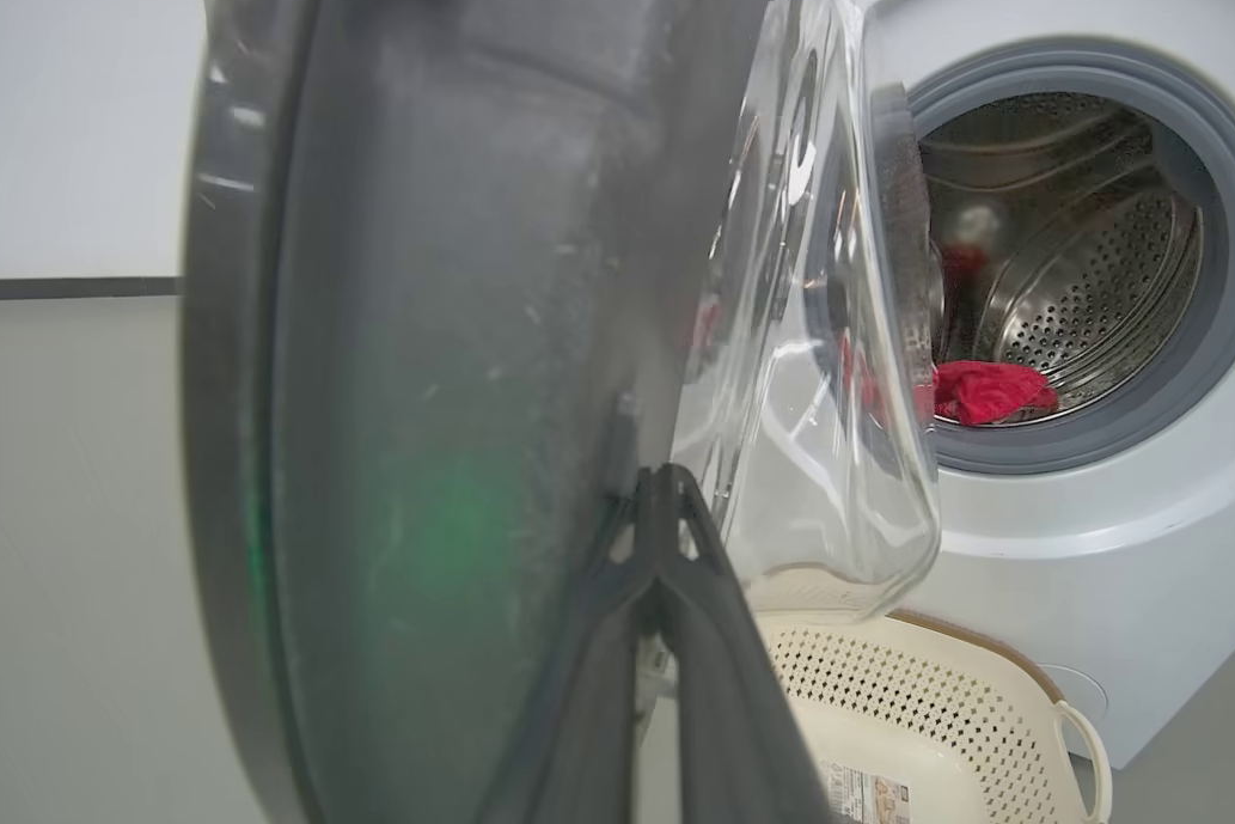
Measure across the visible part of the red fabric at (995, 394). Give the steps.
True size ≈ 5.6 cm
Opposite edges: (995, 362), (995, 421)
Size in pixels = 421 − 362 = 59 px
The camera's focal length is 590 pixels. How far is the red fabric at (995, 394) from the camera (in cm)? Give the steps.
Distance from the camera = focal length × true size / size in pixels = 590 × 5.6 / 59 = 56.0 cm
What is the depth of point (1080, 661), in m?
0.544
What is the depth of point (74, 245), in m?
1.238
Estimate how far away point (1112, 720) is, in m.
0.558
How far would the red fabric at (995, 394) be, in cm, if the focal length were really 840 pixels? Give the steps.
Distance from the camera = focal length × true size / size in pixels = 840 × 5.6 / 59 = 79.7 cm
